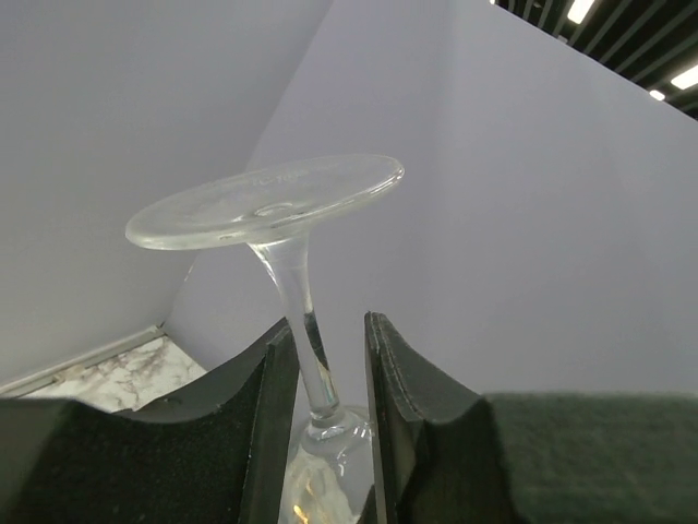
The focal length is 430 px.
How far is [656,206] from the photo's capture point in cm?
66.4

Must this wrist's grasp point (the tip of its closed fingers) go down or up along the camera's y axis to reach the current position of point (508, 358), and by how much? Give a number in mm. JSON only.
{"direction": "down", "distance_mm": 149}

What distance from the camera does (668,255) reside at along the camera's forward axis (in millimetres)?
672

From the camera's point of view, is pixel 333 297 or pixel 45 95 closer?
pixel 45 95

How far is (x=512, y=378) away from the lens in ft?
2.59

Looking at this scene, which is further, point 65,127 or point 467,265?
point 467,265

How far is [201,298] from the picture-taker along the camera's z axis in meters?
1.02

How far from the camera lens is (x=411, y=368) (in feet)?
0.31

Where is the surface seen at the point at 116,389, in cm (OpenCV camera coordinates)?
(-45.5, 23.3, 81.5)

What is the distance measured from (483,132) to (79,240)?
0.68m

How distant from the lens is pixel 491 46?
27.44 inches

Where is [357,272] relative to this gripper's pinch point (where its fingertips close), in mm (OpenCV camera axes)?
(16, -9, 718)

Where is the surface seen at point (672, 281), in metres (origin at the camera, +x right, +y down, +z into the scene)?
(0.512, 0.021, 0.677)

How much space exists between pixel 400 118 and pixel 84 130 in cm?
49.8

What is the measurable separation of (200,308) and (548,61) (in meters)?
0.87

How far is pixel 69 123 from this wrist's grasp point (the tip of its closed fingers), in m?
0.54

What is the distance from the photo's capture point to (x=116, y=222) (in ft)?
2.28

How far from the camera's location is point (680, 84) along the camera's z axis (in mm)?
2785

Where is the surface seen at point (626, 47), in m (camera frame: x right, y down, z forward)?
(1.854, -1.491, 2.863)

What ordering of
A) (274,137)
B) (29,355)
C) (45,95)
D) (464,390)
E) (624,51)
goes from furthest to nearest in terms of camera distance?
1. (624,51)
2. (274,137)
3. (29,355)
4. (45,95)
5. (464,390)

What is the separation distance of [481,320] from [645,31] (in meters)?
2.88

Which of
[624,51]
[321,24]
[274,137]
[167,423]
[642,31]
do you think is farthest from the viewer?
[624,51]

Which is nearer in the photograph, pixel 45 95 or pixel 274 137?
pixel 45 95

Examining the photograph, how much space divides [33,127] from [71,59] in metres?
0.09

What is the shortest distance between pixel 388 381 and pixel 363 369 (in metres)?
0.84

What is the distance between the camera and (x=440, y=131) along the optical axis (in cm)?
75.3

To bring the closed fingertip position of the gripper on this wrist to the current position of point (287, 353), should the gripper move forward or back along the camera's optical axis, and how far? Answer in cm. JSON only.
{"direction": "back", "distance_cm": 3.4}
